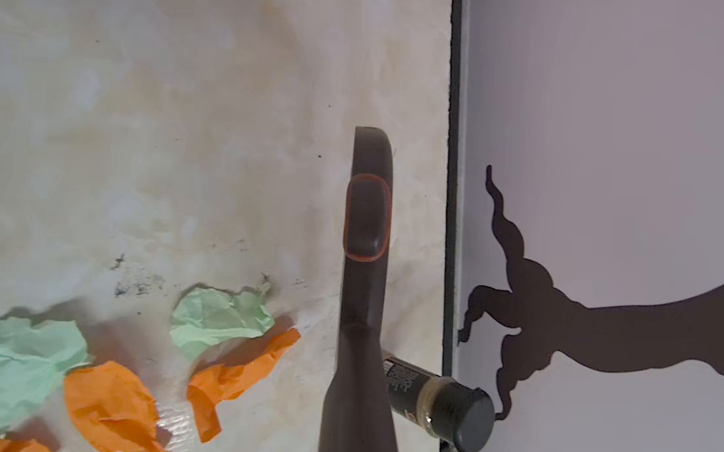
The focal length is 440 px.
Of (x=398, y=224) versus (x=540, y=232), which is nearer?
(x=398, y=224)

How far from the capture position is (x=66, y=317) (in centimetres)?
23.3

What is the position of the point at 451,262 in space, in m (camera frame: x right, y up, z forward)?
(0.095, -0.037, 0.465)

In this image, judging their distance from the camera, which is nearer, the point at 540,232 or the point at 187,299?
the point at 187,299

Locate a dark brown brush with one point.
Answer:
[365,262]

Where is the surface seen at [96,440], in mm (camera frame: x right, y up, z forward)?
(-139, -106, 226)

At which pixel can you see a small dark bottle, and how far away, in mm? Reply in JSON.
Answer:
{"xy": [441, 408], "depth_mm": 291}

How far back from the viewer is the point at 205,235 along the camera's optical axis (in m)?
0.274

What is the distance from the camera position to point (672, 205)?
0.327 m

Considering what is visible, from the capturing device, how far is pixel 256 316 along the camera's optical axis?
11.11 inches

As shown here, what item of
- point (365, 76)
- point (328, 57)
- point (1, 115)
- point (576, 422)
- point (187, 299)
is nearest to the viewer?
point (1, 115)

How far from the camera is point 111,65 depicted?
23.7cm

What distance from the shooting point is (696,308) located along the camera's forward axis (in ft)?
1.041

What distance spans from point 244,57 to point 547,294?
1.052 feet

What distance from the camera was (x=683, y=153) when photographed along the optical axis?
320mm

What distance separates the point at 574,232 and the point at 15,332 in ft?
1.309

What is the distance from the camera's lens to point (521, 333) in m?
0.436

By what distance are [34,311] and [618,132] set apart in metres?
0.409

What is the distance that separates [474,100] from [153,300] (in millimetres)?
351
